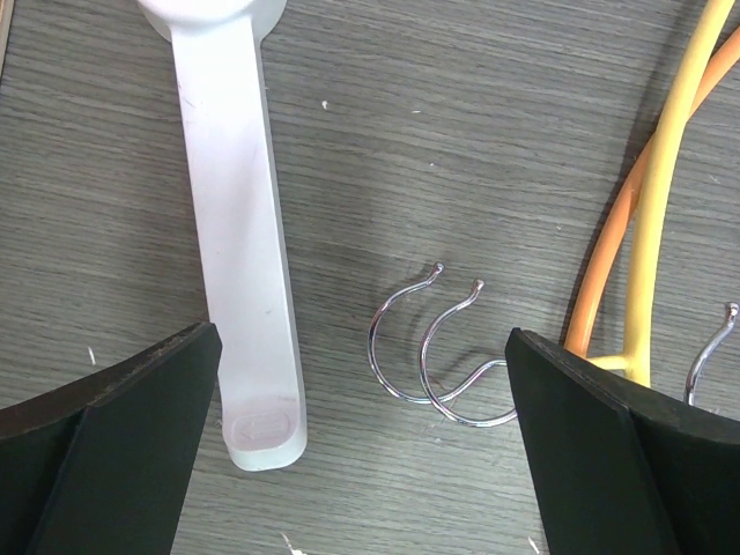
(1) Is the surface at (463, 104) nearer than 39 cm to the camera or not?
(A) No
(B) Yes
Solution: B
(2) Range to the surface at (63, 147)?
(A) 19.5 cm
(B) 9.0 cm
Solution: A
(3) Depth reading at the surface at (217, 399)?
(A) 39.5 cm
(B) 14.3 cm
(C) 28.2 cm
(D) 20.1 cm
Solution: D
